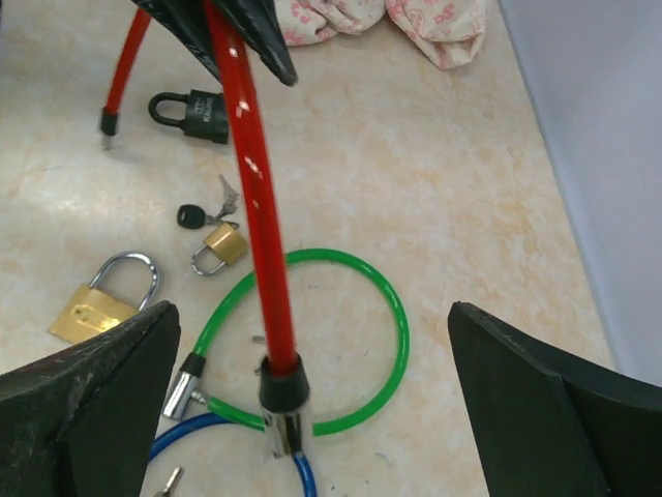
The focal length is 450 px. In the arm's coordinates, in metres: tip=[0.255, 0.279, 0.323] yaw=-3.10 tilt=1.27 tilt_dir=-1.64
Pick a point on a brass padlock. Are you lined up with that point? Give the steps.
Brass padlock: at (94, 313)
Where the gripper would land, going straight down: (217, 388)
Offset right in the image ≈ -0.114 m
Offset up in the image ≈ 0.060 m
Image right, in the arm's axes = (cos(yaw), sin(yaw)) = (cos(-3.10), sin(-3.10)) = (-0.999, -0.042)
Image up, in the arm's axes = (-sin(yaw), cos(yaw)) = (0.042, -0.999)
Move = offset right × image right + offset up × image up = -0.114 × (-0.999, -0.042) + 0.060 × (0.042, -0.999) = (0.116, -0.055) m
Goal = tip + move = (0.255, 0.279) + (0.116, -0.055) = (0.371, 0.224) m
Distance to move = √(0.116² + (-0.055)²) = 0.128 m
Lined up (within 0.02 m)? 0.128 ≥ 0.02, so no
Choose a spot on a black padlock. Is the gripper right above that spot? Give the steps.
Black padlock: at (204, 123)
Where the gripper would land, going straight down: (217, 388)
Offset right in the image ≈ -0.042 m
Offset up in the image ≈ 0.271 m
Image right, in the arm's axes = (cos(yaw), sin(yaw)) = (cos(-3.10), sin(-3.10)) = (-0.999, -0.042)
Image up, in the arm's axes = (-sin(yaw), cos(yaw)) = (0.042, -0.999)
Move = offset right × image right + offset up × image up = -0.042 × (-0.999, -0.042) + 0.271 × (0.042, -0.999) = (0.053, -0.269) m
Goal = tip + move = (0.255, 0.279) + (0.053, -0.269) = (0.308, 0.010) m
Distance to move = √(0.053² + (-0.269)²) = 0.274 m
Lined up (within 0.02 m)? 0.274 ≥ 0.02, so no
